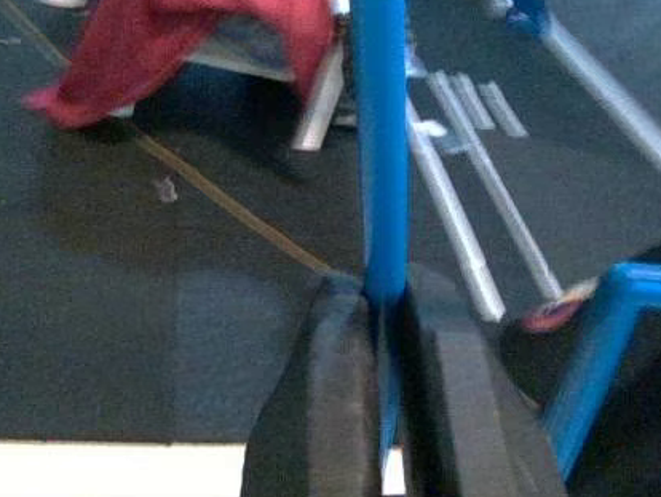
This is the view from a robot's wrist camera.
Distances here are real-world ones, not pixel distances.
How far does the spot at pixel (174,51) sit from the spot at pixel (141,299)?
It's about 17.8in.
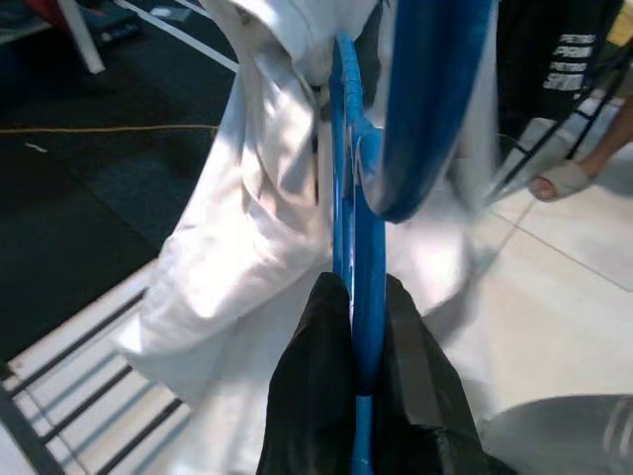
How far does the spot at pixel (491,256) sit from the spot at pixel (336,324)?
It's about 40.5in.
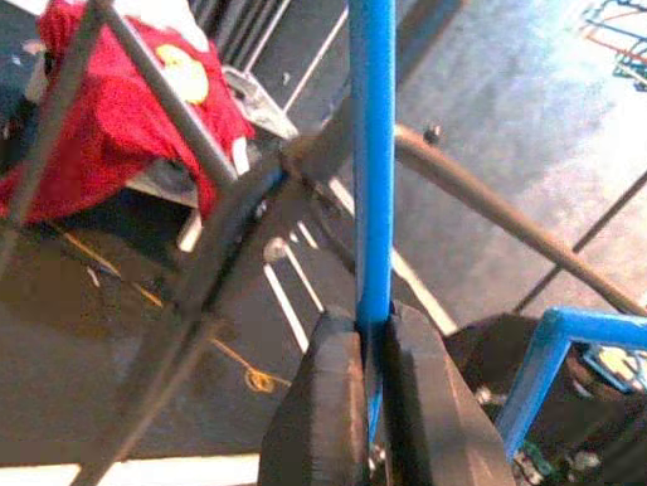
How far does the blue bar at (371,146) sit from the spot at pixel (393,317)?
It's about 1.2in.
